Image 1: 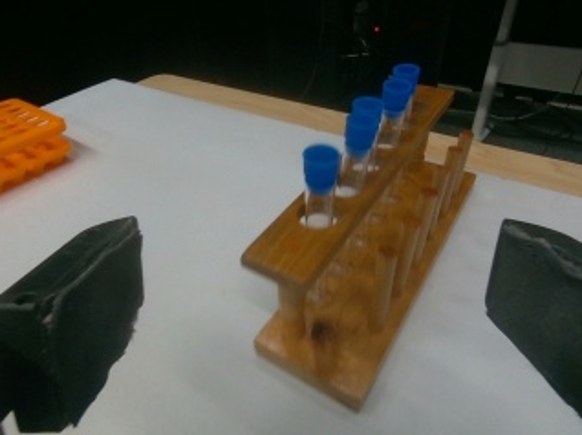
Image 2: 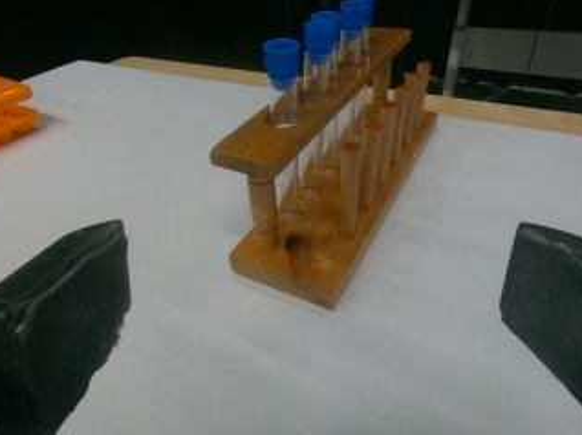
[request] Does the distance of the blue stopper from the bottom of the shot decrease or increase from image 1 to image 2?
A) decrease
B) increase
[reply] B) increase
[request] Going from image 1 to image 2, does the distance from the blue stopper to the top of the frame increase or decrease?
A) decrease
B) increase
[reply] A) decrease
